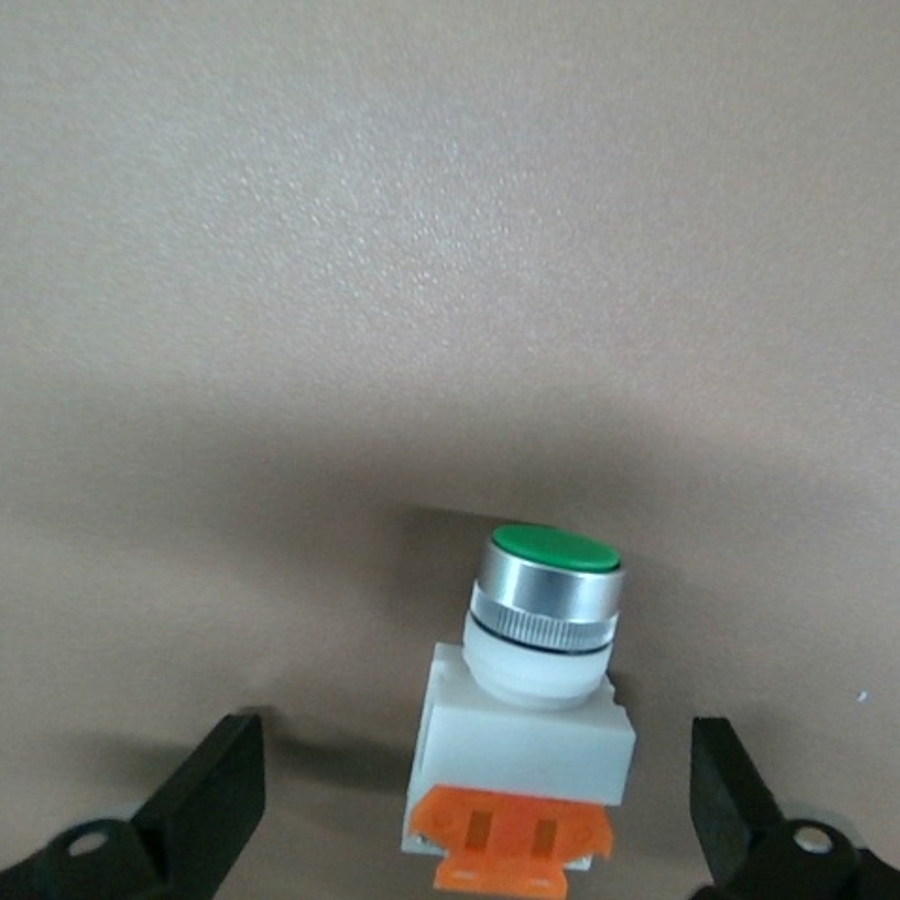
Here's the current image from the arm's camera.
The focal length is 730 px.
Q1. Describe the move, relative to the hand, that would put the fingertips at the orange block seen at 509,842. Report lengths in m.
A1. 0.008 to the right; 0.003 down; 0.037 back

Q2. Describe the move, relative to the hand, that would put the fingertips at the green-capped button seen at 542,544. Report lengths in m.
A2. 0.014 to the right; 0.048 up; 0.023 back

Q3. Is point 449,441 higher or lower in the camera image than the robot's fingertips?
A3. higher

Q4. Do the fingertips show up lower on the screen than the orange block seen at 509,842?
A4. no

